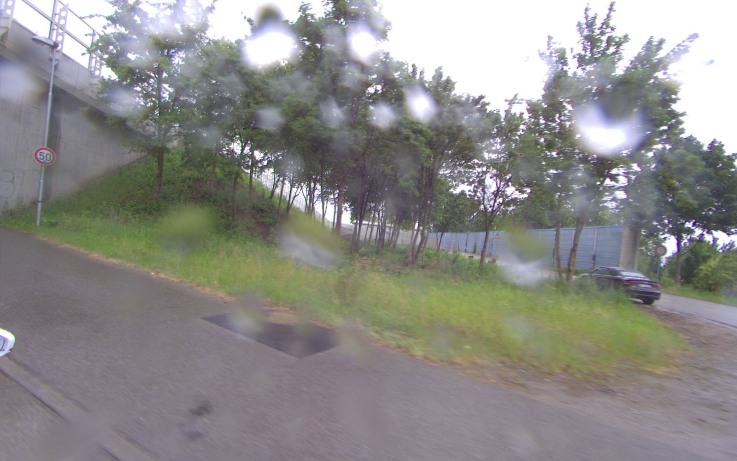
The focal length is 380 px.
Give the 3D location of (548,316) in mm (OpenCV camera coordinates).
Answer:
(3353, 1373, 7126)

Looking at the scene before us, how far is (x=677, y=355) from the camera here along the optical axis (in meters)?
7.01

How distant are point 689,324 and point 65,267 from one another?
16.8 meters

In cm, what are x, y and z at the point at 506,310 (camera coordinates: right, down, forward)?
(241, 118, 671)

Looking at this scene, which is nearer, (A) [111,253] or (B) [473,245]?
(A) [111,253]

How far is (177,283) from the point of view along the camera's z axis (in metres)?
7.48

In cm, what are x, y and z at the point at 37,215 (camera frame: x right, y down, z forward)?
(-1343, -100, 1531)

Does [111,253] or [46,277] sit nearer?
[46,277]

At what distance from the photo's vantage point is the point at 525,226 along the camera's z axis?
167ft

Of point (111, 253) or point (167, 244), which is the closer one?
point (111, 253)

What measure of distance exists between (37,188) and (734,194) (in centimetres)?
3924

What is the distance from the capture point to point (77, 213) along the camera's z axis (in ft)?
56.9

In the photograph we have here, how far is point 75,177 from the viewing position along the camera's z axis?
68.3 ft

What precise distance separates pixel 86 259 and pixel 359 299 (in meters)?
6.89

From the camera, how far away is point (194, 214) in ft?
66.8

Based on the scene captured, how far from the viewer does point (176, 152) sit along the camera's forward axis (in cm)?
2720

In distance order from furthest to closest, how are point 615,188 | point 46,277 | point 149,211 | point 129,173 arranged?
point 129,173 → point 149,211 → point 615,188 → point 46,277

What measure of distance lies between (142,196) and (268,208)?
30.0 feet

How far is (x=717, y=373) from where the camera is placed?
20.5 feet

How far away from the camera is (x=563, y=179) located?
1188 centimetres

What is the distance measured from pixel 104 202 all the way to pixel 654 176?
22370 millimetres

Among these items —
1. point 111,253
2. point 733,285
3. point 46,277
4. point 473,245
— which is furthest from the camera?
point 473,245

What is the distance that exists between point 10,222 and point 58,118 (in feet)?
24.2
